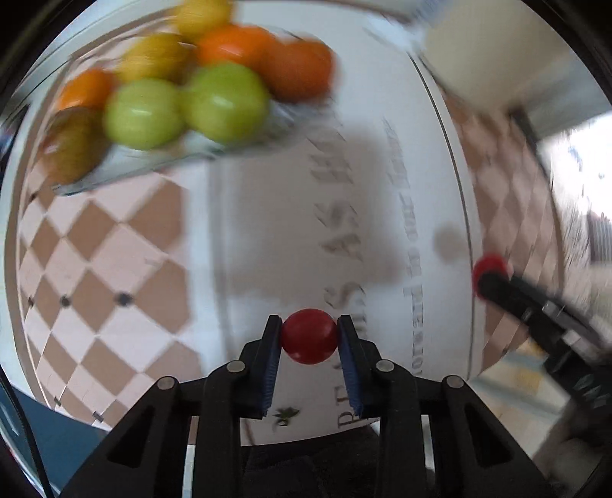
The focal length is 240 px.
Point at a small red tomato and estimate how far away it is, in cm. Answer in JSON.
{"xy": [309, 334], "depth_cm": 10.7}
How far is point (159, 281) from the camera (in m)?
0.149
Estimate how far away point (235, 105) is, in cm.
11.3
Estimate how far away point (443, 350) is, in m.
0.188
